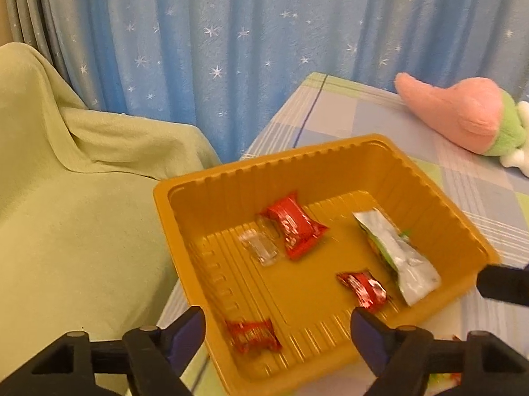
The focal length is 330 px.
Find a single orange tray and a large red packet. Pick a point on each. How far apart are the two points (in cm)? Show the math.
Single orange tray: at (461, 235), depth ≈ 30.0 cm
Large red packet: at (295, 225), depth ≈ 32.3 cm
Gap in the image plane ≈ 16.7 cm
Depth gap = 32.3 - 30.0 = 2.3 cm
Distance = √(gap in the image plane² + depth gap²) = √(16.7² + 2.3²) = 16.9 cm
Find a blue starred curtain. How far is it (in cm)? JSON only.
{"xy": [287, 39], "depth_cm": 68.7}
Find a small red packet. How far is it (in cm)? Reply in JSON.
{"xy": [361, 289], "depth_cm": 29.6}
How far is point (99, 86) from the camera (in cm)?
89.7
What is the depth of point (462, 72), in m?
0.652
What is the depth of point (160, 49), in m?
0.807
